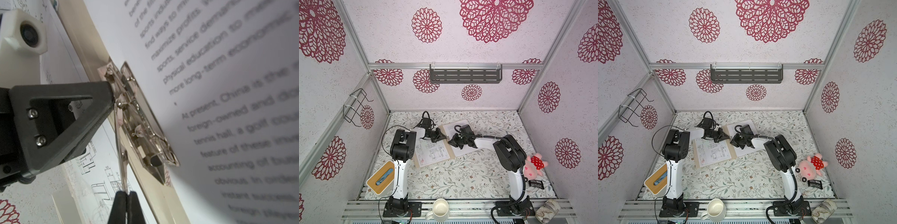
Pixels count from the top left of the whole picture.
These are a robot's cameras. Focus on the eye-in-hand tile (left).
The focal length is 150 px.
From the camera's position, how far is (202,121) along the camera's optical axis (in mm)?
75

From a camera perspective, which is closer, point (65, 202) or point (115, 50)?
point (115, 50)

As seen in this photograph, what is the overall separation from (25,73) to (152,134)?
0.135 m

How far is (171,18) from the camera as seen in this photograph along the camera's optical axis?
69mm

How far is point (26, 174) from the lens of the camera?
0.099 m

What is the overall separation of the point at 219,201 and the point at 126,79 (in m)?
0.084

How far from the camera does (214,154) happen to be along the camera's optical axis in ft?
0.249

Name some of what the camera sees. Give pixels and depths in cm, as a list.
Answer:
- metal clip (145, 128): 10.2 cm

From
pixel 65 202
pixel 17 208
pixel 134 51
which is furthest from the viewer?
pixel 17 208

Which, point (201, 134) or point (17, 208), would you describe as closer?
point (201, 134)

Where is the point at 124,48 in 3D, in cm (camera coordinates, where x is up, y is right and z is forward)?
(3.7, -1.6, 9.3)

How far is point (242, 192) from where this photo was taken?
2.85 inches

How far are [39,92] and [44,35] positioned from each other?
7.7cm

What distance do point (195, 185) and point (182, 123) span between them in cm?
3.6

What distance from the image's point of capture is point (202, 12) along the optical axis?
6.1 centimetres

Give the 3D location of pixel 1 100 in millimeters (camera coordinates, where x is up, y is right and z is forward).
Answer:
(8, -110, 95)

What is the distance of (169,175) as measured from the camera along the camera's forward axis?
0.101 m

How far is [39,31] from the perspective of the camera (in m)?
0.138
